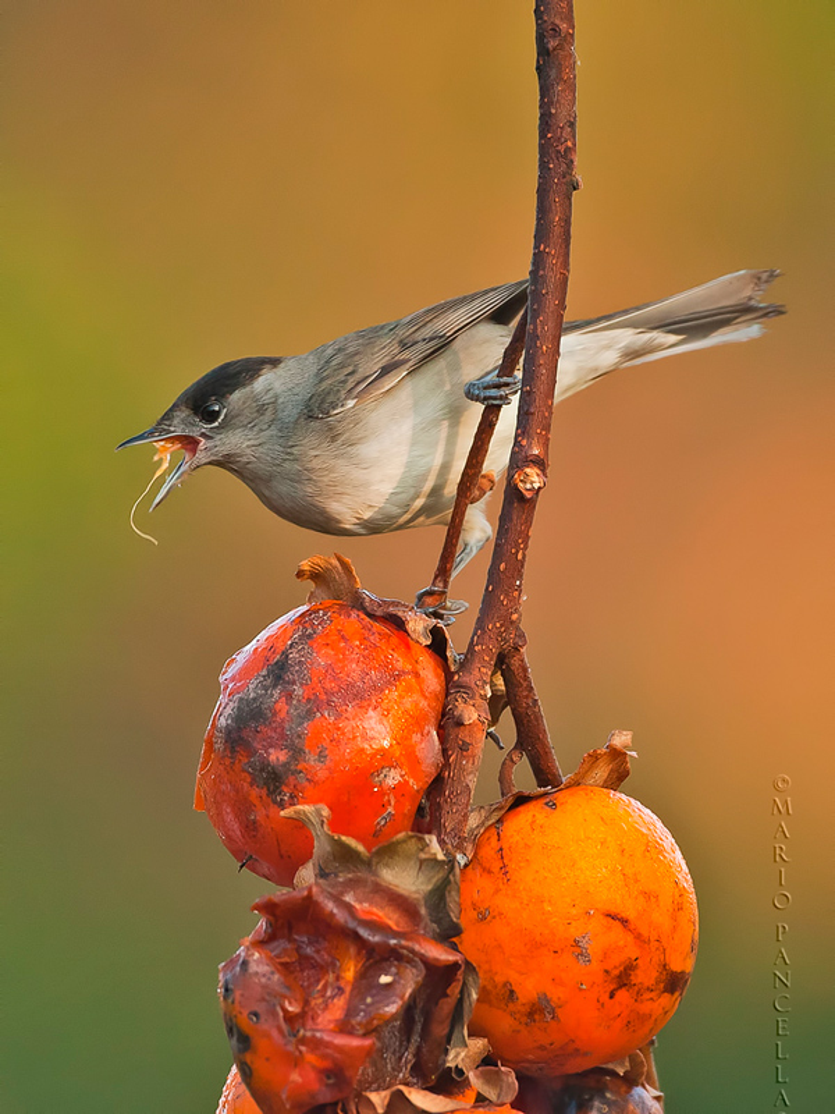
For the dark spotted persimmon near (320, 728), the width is 6.1 centimeters.
